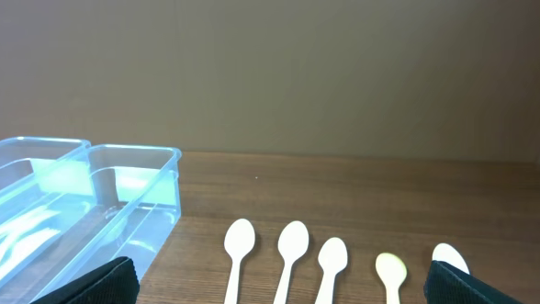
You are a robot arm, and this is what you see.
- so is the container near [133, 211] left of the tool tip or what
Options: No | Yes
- Yes
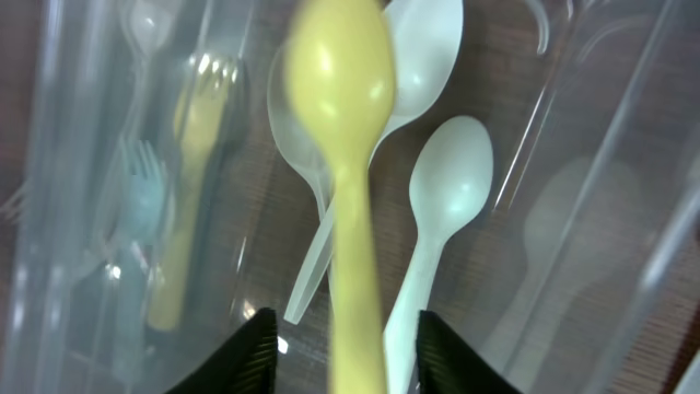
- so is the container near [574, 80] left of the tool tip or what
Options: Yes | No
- No
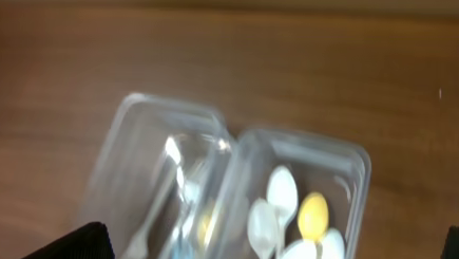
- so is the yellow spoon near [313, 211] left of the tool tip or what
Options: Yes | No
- No
